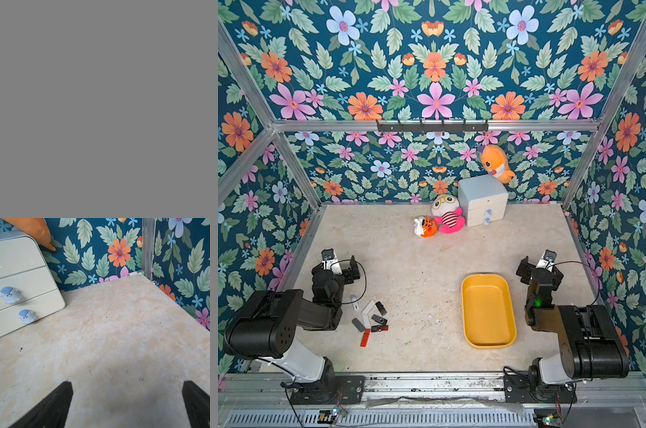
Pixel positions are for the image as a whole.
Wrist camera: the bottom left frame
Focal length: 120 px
Of the pale mini drawer cabinet at (x=1, y=287) and the point at (x=149, y=240), the shallower in depth is the pale mini drawer cabinet at (x=1, y=287).
distance from the point at (x=149, y=240) to the pale mini drawer cabinet at (x=1, y=287) is roughly 44.1 cm
From where the picture was taken, the point at (x=117, y=335) is about 26.1 cm away.
In the real scene, the point at (x=156, y=296) and the point at (x=172, y=237) are separated by 16.0 cm, point to point.
The image puts the point at (x=172, y=237) at a depth of 31.1 cm.
The point at (x=156, y=296) sits 34.2 cm from the camera.
The image puts the point at (x=163, y=357) at a depth of 20.3 cm.
